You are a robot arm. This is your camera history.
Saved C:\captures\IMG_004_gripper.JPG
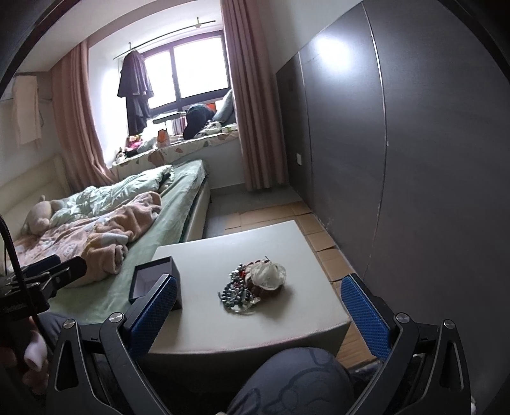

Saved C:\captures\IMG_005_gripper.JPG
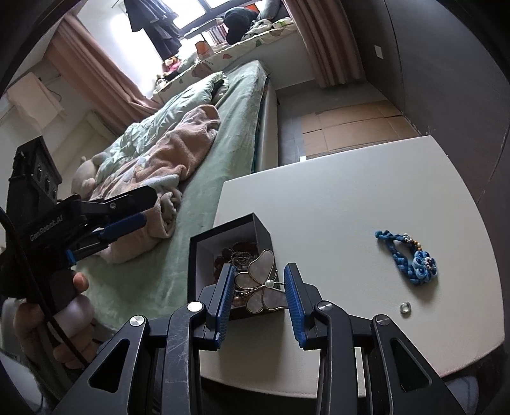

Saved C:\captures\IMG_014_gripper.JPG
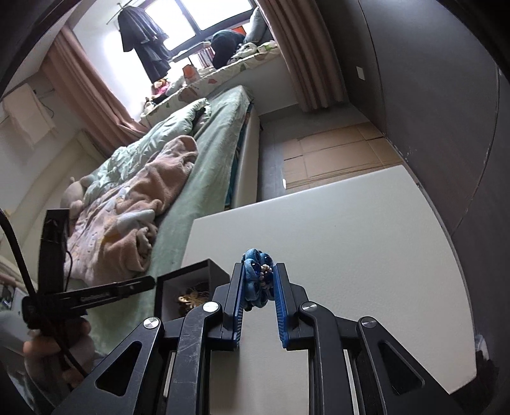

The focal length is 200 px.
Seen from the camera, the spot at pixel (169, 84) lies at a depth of 1870 millimeters.
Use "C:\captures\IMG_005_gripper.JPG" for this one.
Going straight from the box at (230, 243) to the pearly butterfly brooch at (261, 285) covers 156 millimeters.
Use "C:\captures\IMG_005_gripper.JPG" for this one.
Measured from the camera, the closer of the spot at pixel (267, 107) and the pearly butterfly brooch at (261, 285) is the pearly butterfly brooch at (261, 285).
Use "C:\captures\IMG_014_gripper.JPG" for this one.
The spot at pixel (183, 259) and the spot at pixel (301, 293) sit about 314 millimeters from each other.
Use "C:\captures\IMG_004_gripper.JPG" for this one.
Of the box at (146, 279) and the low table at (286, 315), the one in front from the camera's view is the low table.
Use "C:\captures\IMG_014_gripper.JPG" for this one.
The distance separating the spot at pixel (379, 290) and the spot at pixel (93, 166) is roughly 2650 millimeters.
